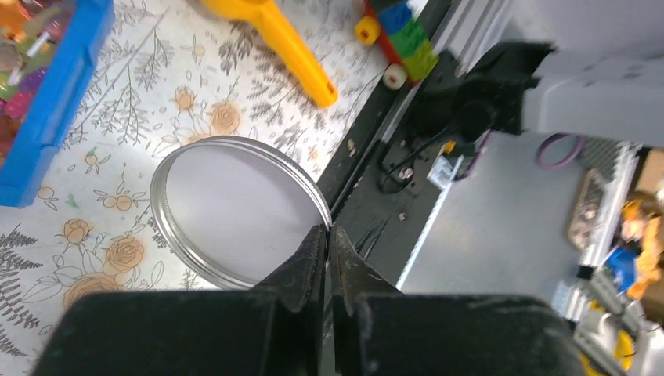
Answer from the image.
foreground pick, the surface at [212, 191] vs the surface at [383, 32]	the surface at [212, 191]
foreground pick, the surface at [514, 175] vs the surface at [70, 157]	the surface at [70, 157]
measured depth of the surface at [610, 56]	27.9 cm
Euclidean the surface at [212, 191]–the surface at [635, 92]	30.5 cm
the surface at [96, 211] observed depth	27.2 cm
